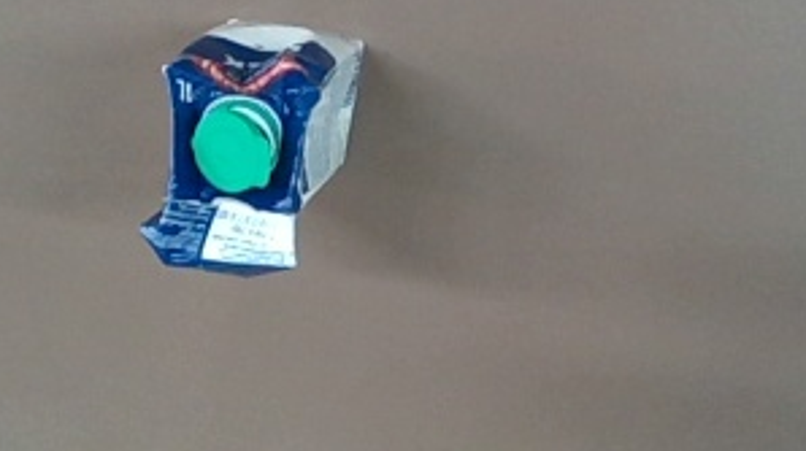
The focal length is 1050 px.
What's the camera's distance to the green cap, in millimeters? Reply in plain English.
The estimated depth of the green cap from the camera is 381 millimetres.
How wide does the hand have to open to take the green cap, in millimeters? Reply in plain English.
The estimated width of the green cap is 33 millimetres.
